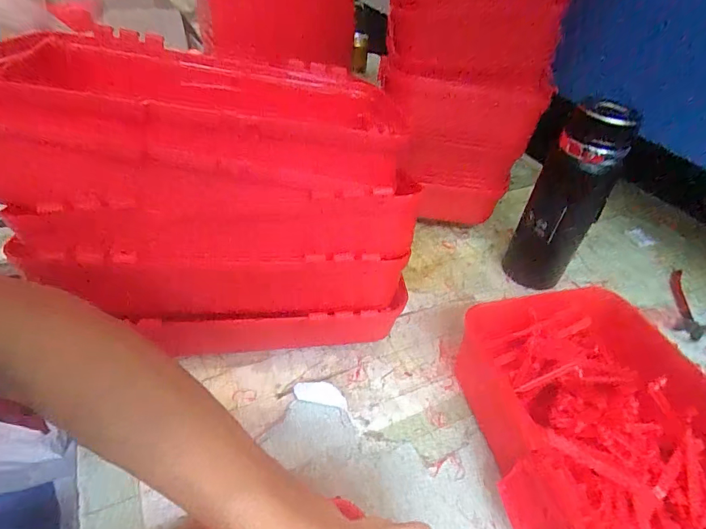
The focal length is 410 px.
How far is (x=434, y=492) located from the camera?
364mm

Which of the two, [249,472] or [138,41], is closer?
[249,472]

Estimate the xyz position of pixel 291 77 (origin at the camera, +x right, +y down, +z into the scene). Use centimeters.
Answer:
(-7.2, -21.9, 48.3)

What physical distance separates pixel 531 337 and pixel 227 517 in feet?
1.15

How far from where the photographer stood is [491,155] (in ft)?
1.76

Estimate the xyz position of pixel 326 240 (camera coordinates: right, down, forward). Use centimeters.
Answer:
(-2.3, -2.1, 36.2)

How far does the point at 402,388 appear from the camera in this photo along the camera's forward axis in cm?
44.0

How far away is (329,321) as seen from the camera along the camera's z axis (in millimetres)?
410

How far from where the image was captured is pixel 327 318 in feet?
1.33

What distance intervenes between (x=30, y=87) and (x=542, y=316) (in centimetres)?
48.7

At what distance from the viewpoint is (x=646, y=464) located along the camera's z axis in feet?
1.12

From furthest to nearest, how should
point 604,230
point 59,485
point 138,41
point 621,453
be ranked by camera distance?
point 604,230
point 59,485
point 138,41
point 621,453

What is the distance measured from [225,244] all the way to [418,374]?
0.25 metres

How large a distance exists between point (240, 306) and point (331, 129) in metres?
0.18

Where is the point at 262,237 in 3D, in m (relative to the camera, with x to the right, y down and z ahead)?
(-0.078, -0.024, 0.355)

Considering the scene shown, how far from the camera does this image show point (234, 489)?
22.1 centimetres

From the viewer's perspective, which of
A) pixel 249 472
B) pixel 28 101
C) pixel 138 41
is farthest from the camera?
pixel 138 41

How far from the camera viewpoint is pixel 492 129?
1.722 ft

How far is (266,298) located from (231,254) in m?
0.06

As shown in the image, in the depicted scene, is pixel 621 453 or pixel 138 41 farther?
pixel 138 41

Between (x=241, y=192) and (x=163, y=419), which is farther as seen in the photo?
(x=241, y=192)

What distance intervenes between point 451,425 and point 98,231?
0.36 metres

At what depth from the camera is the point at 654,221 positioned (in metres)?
0.71
